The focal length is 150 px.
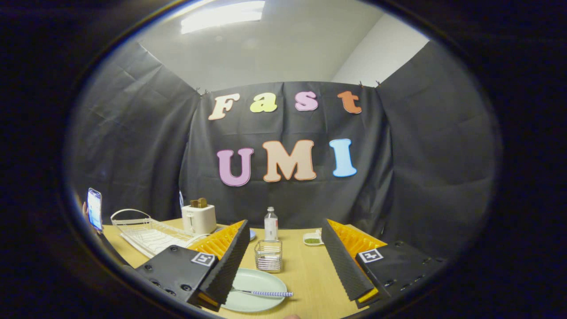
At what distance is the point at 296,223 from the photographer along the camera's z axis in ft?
3.013

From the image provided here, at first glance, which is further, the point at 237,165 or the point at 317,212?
the point at 237,165

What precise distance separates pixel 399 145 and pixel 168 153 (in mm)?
1793

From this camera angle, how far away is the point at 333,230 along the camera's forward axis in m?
0.113

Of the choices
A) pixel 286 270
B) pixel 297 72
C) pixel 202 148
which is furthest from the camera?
pixel 297 72

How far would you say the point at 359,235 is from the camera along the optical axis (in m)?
0.097

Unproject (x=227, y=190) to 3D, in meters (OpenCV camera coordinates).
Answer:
(-0.462, 0.221, 1.022)

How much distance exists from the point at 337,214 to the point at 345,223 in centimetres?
8.9

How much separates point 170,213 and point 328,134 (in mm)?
1443

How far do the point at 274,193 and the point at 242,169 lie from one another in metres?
0.316

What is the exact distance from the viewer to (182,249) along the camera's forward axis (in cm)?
6.0

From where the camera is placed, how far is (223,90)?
1.282m

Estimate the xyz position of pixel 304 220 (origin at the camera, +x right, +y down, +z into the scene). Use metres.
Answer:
(0.110, 0.426, 0.911)

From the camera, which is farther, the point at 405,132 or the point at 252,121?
the point at 252,121

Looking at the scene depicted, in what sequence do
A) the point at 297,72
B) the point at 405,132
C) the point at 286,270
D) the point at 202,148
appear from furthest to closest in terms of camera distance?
the point at 297,72, the point at 202,148, the point at 405,132, the point at 286,270

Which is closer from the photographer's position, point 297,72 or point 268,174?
point 268,174

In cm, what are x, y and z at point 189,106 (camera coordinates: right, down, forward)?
(-100.3, -69.2, 110.7)

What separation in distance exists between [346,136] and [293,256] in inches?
37.57

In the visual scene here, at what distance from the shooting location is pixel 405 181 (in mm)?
733

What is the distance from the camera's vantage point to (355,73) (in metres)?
1.405

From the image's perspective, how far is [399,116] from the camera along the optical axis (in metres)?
0.800

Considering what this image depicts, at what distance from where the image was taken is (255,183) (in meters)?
1.021

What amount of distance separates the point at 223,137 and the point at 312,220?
1030 mm
